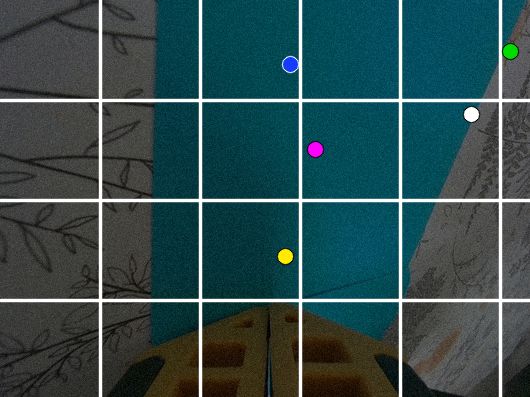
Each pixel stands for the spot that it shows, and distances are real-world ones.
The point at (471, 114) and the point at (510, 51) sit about 2.5 cm from each other.
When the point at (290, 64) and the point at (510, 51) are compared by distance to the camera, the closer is the point at (290, 64).
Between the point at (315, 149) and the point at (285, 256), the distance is 3.0 cm.
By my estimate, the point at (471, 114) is 11.4 cm from the camera.
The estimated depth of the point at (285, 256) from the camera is 8.7 cm.
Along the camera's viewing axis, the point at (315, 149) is 7.7 cm out.
